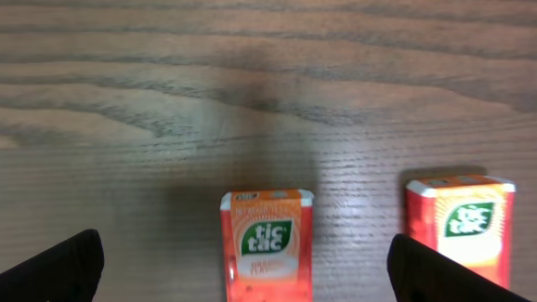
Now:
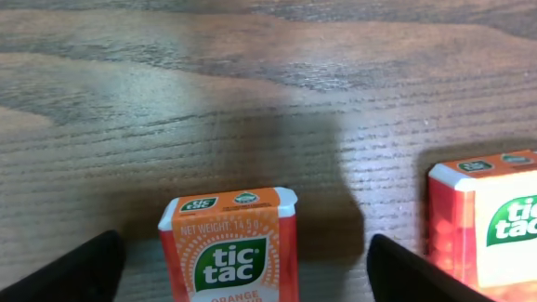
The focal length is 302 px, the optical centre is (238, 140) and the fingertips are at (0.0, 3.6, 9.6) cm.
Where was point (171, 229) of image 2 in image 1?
[229, 209]
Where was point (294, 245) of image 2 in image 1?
[310, 227]
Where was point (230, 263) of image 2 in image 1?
[266, 236]
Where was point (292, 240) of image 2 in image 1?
[309, 223]
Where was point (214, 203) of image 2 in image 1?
[256, 195]
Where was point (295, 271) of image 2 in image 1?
[310, 246]
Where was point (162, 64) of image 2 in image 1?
[222, 101]
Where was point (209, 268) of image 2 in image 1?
[251, 239]
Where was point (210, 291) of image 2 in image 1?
[251, 256]
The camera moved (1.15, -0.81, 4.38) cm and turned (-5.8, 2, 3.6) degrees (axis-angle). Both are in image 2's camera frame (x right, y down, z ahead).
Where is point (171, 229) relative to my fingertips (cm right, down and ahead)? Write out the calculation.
Same point in image 1: (229, 209)
Lens distortion: small
Without the rotation = (229, 209) rotated by (5.8, -2, -3.6) degrees = (222, 178)
Parallax in x = 222 - 171 = 51 px
Pixels from centre = 222 - 238 = -16 px
Depth = (focal length * move right - pixels from centre * move ahead) / parallax = (302 * 1.15 - (-16) * 4.38) / 51 = (347.3 - (-70.08)) / 51 = 417.38 / 51 = 8.2 cm
Right of the camera = (x - centre x) * depth / focal length = (171 - 238) * 8.2 / 302 = -1.8 cm
Down from the camera = (y - centre y) * depth / focal length = (229 - 140) * 8.2 / 302 = 2.4 cm
From the fingertips = (right, down, depth) - fingertips = (-1.8, 2.4, 8.2) - (0.0, 3.6, 9.6) = (-1.8, -1.2, -1.4) cm
Would closing now pinch that exact spot? maybe
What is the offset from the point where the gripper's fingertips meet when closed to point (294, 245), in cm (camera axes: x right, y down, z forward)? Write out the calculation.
Same point in image 1: (310, 227)
Lens distortion: small
Without the rotation = (310, 227) rotated by (5.8, -2, -3.6) degrees = (302, 190)
Parallax in y = 190 - 245 = -55 px
Pixels from centre = 190 - 140 = 50 px
Depth = (focal length * move down - pixels from centre * move ahead) / parallax = (302 * (-0.81) - 50 * 4.38) / (-55) = (-244.62 - 219) / (-55) = -463.62 / (-55) = 8.4 cm
Right of the camera = (x - centre x) * depth / focal length = (294 - 238) * 8.4 / 302 = 1.6 cm
Down from the camera = (y - centre y) * depth / focal length = (245 - 140) * 8.4 / 302 = 2.9 cm
From the fingertips = (right, down, depth) - fingertips = (1.6, 2.9, 8.4) - (0.0, 3.6, 9.6) = (1.6, -0.7, -1.2) cm
Would closing now pinch that exact spot? maybe
